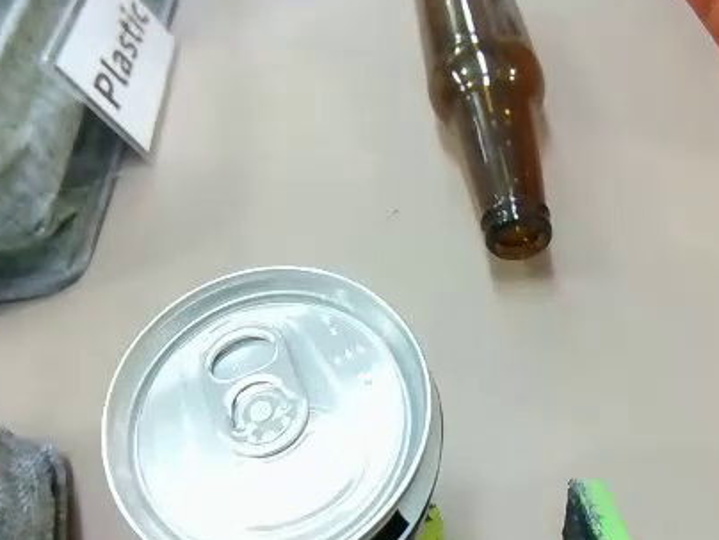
farther from lens, point (696, 38) or point (566, 218) ... Point (696, 38)
distance from camera to point (707, 132) ... 29.8 centimeters
point (235, 499)/point (486, 2) closer to camera ... Point (235, 499)
point (191, 237) vs point (123, 389) closest ... Point (123, 389)
point (566, 218) ↔ point (486, 2) distance ... 11.6 centimeters
point-to-point distance point (191, 237)–point (696, 38) ... 31.8 centimeters
